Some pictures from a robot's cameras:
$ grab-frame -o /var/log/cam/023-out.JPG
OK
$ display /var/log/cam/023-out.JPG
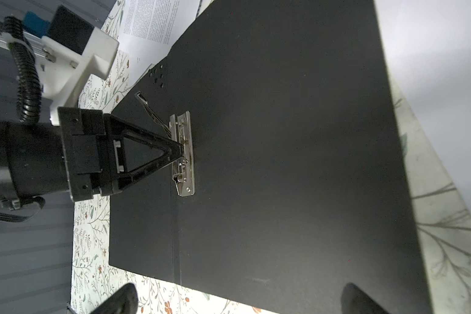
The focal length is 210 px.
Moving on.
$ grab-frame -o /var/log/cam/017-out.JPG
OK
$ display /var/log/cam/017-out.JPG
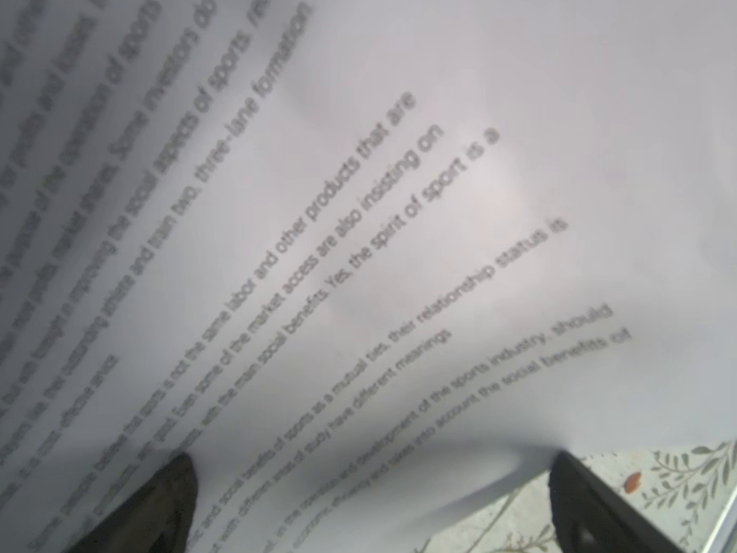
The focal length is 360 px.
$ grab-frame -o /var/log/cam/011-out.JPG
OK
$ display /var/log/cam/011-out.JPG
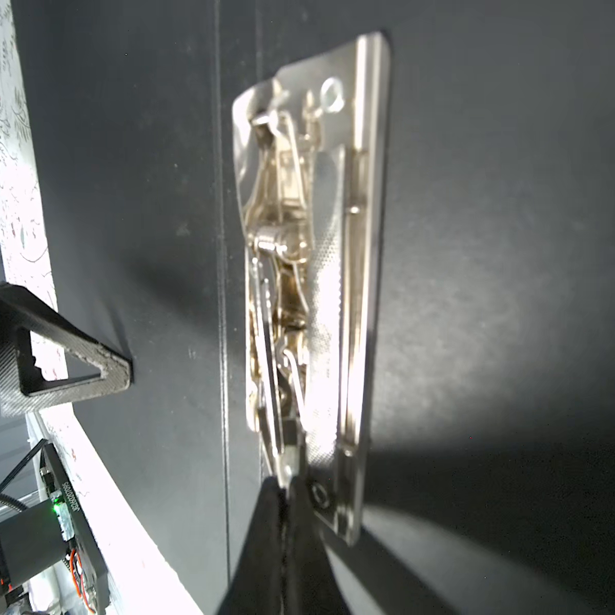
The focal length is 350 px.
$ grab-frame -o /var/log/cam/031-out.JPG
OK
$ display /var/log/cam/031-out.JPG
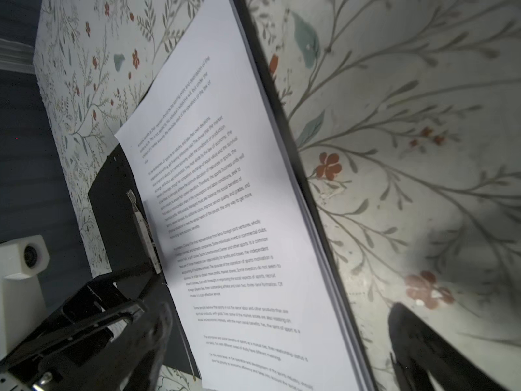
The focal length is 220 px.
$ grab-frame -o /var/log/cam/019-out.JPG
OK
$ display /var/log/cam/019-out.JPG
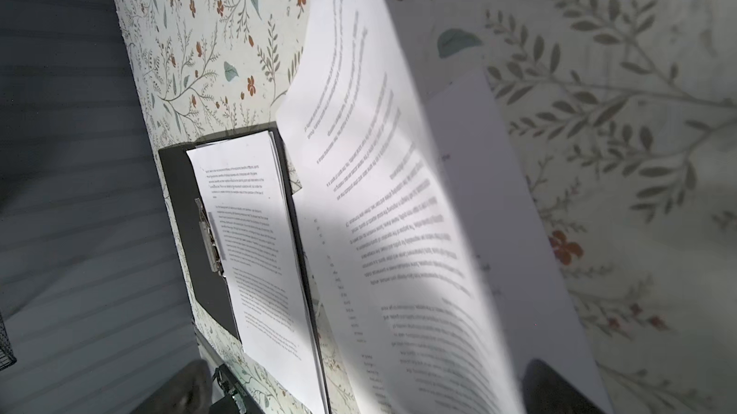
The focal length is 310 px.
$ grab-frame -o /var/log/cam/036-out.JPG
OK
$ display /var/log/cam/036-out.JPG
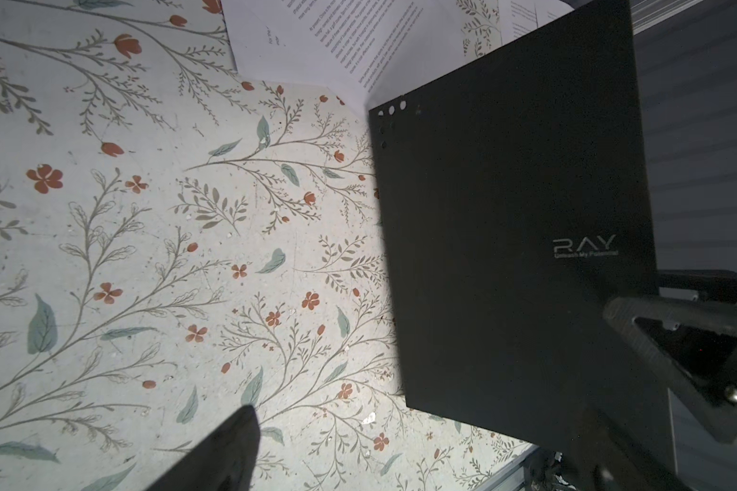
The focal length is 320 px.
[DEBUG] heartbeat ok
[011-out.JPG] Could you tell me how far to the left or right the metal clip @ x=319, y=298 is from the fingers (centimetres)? 0.8 to the right
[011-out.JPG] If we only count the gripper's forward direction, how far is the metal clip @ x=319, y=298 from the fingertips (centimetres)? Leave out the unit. 0.7
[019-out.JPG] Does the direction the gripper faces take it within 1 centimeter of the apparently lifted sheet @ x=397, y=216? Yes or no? no
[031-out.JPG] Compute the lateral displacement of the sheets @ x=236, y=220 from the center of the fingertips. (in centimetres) 3.4 to the left
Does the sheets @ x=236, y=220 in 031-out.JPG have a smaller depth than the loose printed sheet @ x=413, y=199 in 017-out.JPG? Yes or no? no
